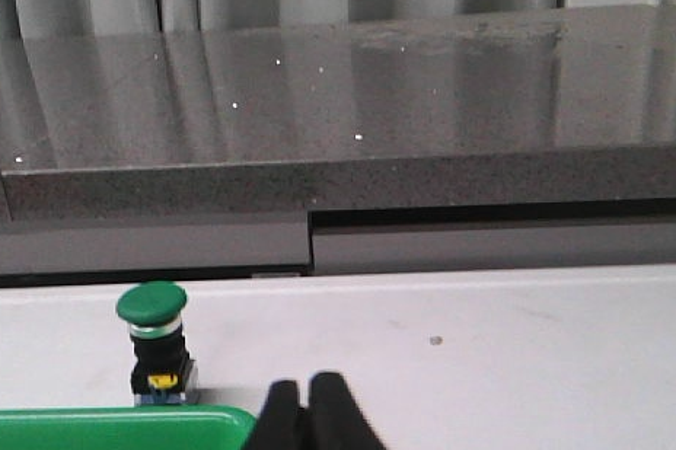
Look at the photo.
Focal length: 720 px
- Looking at this photo's reflection in a mirror, which side of the picture is the green button near (150, 303) on, left or right?
- right
- Which side of the gripper, from the camera's view, would an incorrect description put the green button near (150, 303) on, left or right?
- right
